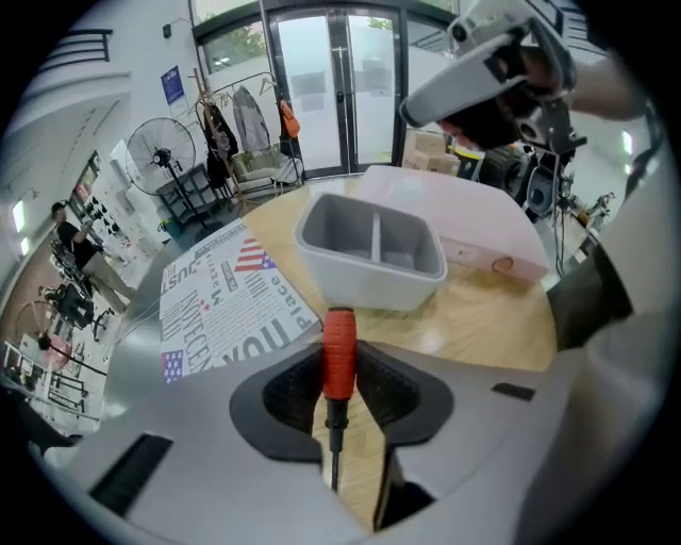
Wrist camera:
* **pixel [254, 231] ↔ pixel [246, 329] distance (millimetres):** 219
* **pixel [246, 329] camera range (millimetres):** 134
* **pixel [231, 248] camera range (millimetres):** 213
